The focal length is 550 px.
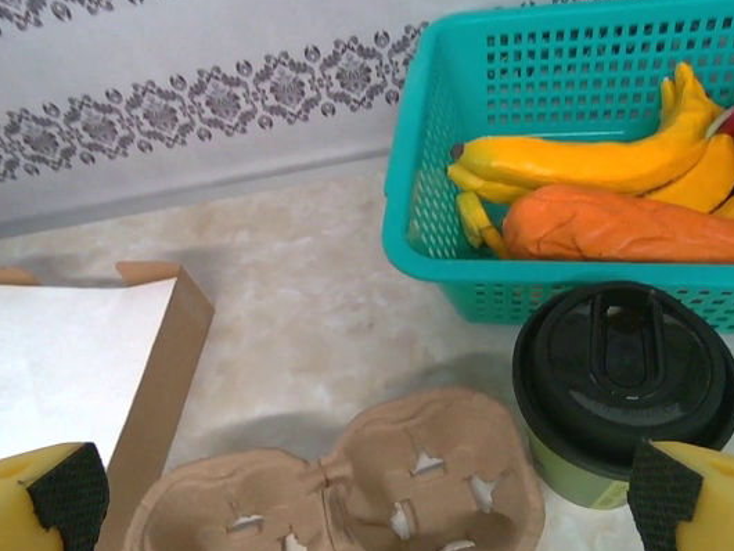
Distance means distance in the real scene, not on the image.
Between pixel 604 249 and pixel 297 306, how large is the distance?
0.734ft

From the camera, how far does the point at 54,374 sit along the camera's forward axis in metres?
0.372

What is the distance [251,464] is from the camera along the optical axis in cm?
30.2

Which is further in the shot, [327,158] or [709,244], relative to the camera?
[327,158]

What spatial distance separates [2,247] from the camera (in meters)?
0.532

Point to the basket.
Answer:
(474, 130)

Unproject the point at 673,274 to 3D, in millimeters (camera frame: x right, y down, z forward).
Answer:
(146, 0, 258)

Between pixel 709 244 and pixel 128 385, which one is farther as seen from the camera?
pixel 128 385

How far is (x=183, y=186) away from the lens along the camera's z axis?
0.548 meters

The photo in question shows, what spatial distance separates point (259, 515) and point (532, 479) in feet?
0.536

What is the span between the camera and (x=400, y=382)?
0.366 metres

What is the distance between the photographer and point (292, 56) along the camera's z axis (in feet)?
1.486

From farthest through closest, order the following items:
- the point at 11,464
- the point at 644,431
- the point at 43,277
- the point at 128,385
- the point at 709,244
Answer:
the point at 43,277 > the point at 128,385 > the point at 709,244 > the point at 644,431 > the point at 11,464

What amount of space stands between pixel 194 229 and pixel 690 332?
40.3 centimetres

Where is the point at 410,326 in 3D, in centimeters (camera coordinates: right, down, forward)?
(3.1, 3.6, 39.0)

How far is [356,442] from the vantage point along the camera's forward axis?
30.6 centimetres

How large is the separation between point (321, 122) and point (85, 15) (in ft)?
0.681

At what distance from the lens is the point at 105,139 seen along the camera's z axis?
1.656 feet
